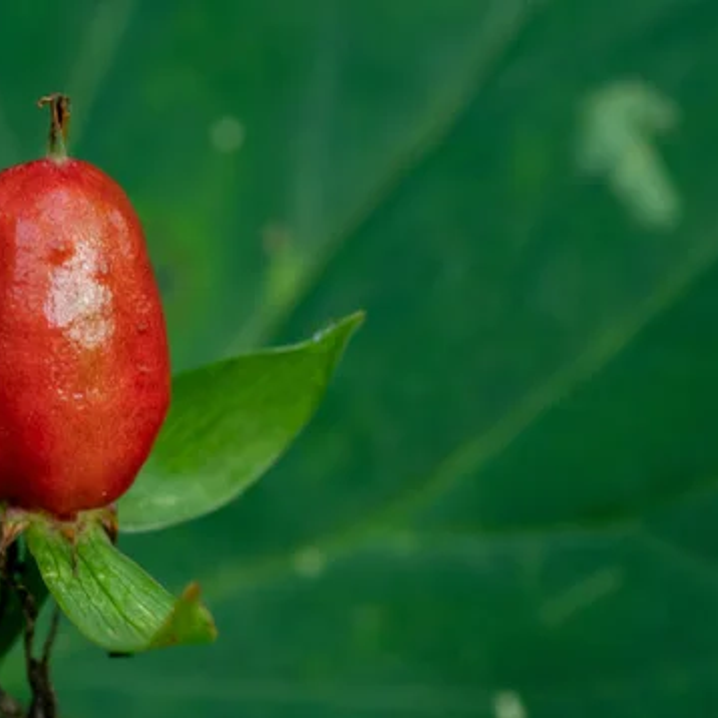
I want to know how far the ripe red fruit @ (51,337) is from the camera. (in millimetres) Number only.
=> 110
